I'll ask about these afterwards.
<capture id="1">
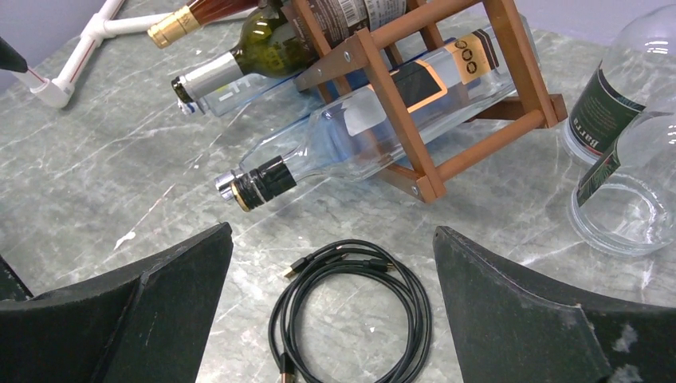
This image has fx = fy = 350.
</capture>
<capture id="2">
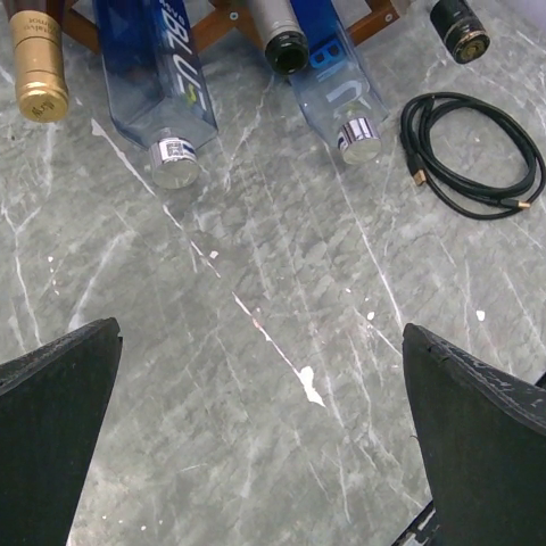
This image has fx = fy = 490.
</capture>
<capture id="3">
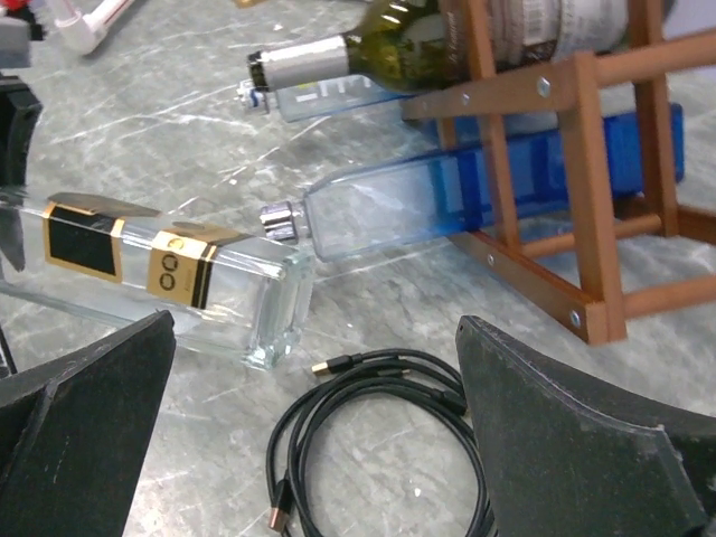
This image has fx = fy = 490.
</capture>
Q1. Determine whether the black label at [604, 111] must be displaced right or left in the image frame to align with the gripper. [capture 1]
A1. left

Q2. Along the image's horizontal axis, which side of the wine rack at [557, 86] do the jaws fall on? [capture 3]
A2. left

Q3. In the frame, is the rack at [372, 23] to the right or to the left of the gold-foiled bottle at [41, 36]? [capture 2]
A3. right

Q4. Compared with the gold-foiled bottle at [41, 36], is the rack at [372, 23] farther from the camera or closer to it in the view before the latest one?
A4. farther

